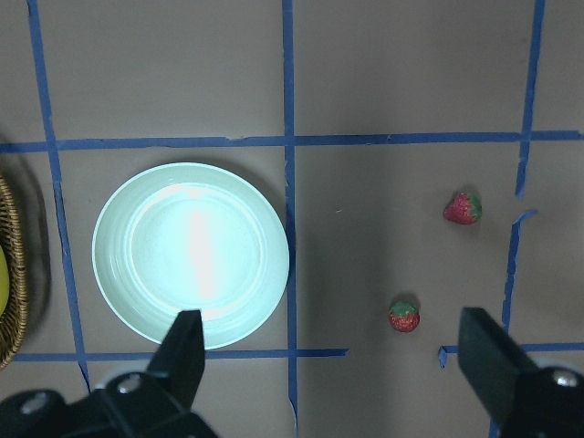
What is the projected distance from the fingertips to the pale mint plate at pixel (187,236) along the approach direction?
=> 27.9 centimetres
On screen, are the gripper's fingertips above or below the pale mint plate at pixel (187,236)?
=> below
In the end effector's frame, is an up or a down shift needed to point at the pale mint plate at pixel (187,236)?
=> down
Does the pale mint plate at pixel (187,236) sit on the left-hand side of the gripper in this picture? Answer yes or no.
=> yes
